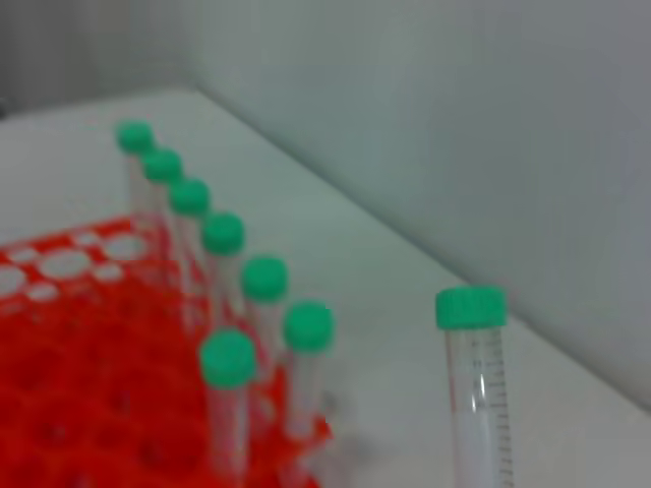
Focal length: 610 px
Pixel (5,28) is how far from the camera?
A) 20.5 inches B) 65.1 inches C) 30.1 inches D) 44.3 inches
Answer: D
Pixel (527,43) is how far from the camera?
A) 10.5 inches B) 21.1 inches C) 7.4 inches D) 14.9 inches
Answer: D
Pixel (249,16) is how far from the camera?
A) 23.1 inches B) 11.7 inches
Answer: A
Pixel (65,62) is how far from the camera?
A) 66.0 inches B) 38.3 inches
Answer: B
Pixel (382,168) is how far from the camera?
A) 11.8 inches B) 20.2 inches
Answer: B
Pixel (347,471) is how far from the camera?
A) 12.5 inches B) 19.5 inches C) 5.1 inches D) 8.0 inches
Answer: A
